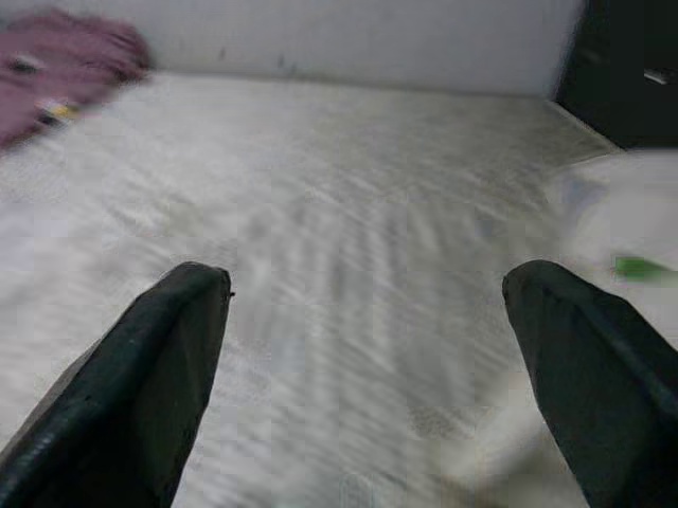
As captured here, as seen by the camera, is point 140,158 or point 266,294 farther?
point 140,158

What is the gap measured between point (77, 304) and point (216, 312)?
1.498 feet

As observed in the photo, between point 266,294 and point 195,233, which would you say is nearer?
point 266,294

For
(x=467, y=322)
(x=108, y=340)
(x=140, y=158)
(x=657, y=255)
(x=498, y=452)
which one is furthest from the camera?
(x=140, y=158)

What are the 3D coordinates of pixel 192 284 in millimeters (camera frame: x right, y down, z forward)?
(-28, 6, 83)

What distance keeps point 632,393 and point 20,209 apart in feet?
2.49

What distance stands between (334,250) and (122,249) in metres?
0.27

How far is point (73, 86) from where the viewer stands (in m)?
1.01

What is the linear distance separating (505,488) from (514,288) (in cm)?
24.3

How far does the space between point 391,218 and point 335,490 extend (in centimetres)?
41.4

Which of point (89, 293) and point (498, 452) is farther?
point (89, 293)

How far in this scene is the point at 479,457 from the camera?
28.5 cm

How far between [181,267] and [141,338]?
0.101ft

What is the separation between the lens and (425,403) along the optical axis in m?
0.38

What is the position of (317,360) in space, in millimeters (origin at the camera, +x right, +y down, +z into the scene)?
(-21, 105, 420)

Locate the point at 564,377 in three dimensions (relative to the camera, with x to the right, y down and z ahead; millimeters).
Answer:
(42, 23, 81)

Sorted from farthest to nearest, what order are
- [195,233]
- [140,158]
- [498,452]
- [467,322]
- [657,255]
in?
[140,158] > [195,233] > [467,322] > [657,255] > [498,452]

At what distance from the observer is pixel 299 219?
2.089 feet

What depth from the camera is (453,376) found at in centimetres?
41.3

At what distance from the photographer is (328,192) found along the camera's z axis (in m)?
0.71

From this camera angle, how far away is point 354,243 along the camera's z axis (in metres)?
0.59

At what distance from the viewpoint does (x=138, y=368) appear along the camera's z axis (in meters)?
0.06

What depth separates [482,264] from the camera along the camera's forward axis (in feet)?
1.88
